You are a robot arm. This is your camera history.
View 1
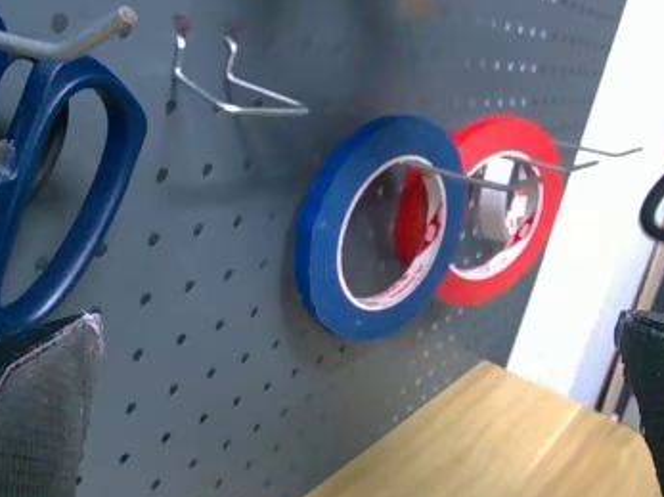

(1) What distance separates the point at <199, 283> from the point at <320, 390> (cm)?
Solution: ~15.8 cm
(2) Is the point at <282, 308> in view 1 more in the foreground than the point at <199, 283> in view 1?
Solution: no
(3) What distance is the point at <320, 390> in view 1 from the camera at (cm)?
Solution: Maybe 44.4 cm.
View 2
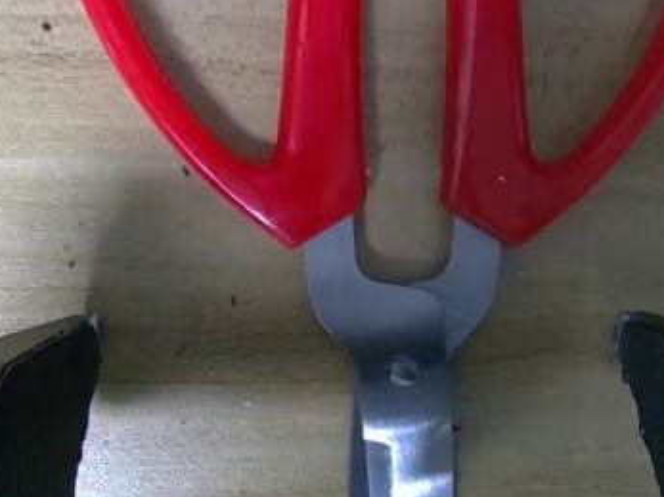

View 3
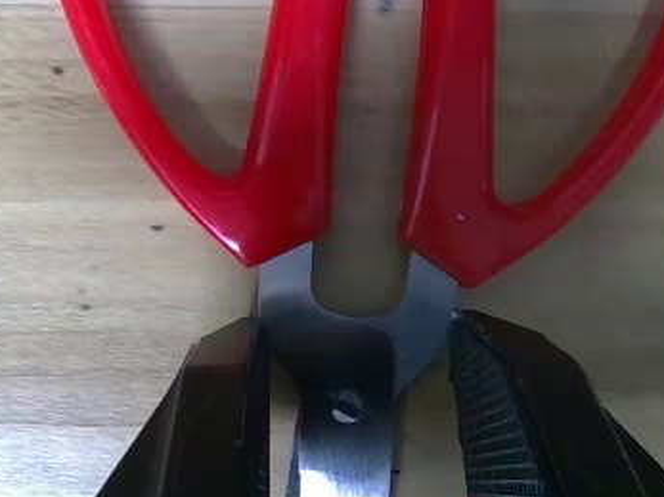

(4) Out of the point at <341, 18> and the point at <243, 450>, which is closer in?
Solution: Pretty sure it's the point at <243, 450>.
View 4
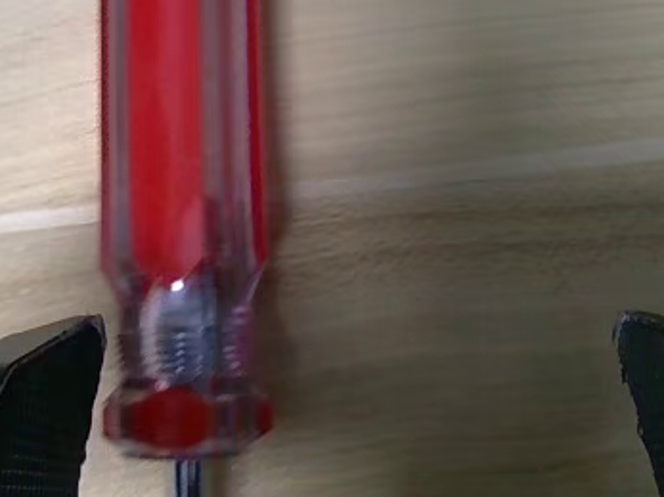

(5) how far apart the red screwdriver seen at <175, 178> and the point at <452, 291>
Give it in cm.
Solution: roughly 4.5 cm
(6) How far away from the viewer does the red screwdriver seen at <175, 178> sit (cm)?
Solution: Approximately 10.5 cm.
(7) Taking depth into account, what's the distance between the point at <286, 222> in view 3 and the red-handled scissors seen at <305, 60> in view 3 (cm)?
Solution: roughly 2.1 cm
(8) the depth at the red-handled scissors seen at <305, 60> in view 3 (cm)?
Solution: About 9.9 cm.
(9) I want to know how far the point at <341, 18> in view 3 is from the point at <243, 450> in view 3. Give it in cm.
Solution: About 5.8 cm apart.
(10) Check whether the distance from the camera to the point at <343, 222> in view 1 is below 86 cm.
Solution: yes
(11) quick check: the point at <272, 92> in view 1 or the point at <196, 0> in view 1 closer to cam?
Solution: The point at <196, 0> in view 1 is closer.
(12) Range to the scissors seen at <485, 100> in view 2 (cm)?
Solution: 10.1 cm from the camera.
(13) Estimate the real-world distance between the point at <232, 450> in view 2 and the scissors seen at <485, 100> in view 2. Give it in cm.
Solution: About 5.9 cm, straight-line.
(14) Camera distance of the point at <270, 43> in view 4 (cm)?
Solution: It's about 12.4 cm away.
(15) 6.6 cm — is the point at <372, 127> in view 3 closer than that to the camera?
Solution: no
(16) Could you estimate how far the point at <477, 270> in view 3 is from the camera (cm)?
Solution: Looks like 10.0 cm.
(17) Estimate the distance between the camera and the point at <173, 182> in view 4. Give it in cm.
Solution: Approximately 10.5 cm.
